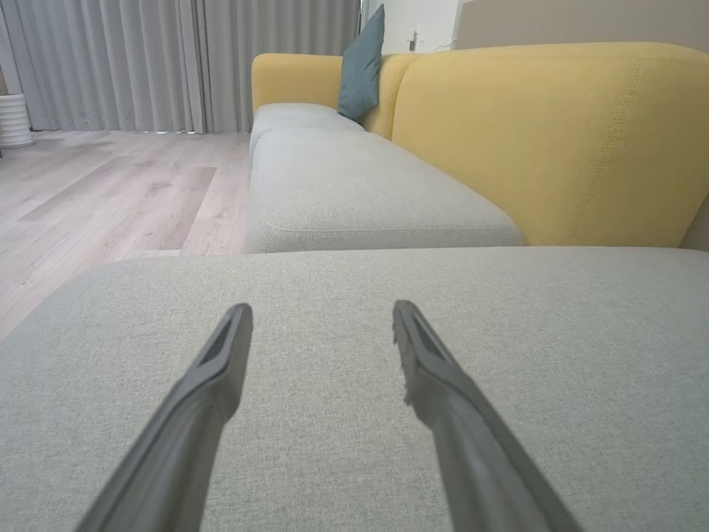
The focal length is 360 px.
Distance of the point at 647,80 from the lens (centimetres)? 62.8 cm
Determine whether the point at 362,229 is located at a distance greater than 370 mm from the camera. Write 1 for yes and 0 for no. 1
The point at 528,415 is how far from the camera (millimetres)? 270 mm
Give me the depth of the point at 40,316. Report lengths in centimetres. 34.1 cm
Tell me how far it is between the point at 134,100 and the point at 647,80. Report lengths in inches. 150.0 in
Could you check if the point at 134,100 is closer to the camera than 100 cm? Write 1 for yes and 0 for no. 0
